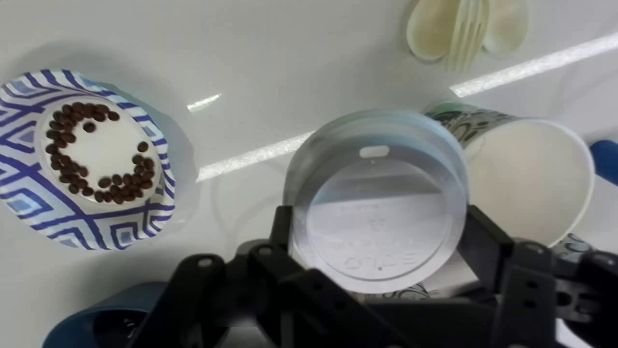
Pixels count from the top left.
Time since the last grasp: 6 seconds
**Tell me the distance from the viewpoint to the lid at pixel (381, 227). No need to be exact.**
roughly 0.15 meters

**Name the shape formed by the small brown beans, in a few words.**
A curved C shape

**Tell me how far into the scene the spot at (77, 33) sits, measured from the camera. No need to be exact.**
roughly 0.27 meters

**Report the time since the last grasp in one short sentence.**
The last grasp was 6 seconds ago.

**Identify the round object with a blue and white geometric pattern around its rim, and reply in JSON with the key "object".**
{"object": "paper plate"}

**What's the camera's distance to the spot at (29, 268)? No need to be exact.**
roughly 0.36 meters

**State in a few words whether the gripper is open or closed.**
Open, around an object

